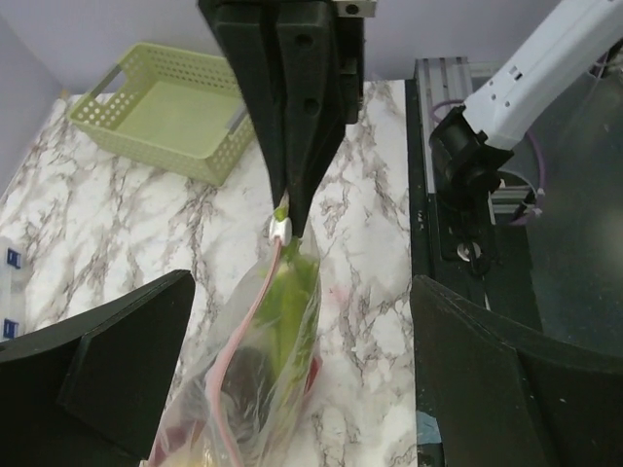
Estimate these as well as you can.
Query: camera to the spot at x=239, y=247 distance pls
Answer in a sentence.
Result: From where the picture was taken, the spot at x=239, y=247 is about 22.2 in away.
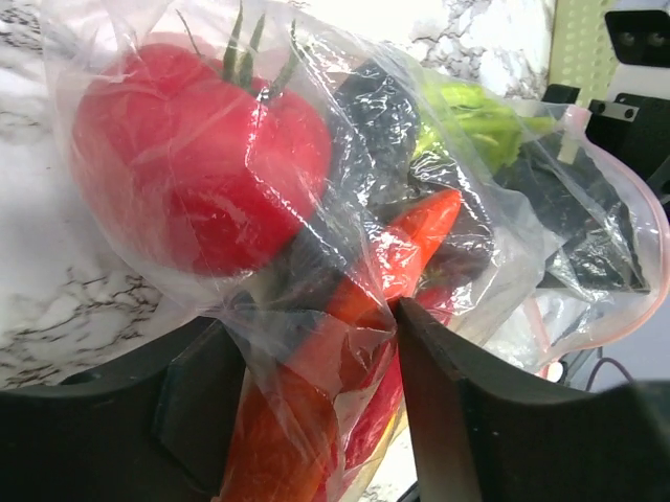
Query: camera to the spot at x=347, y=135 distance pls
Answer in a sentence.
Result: From where the picture was taken, the spot at x=347, y=135 is about 6.0 in away.
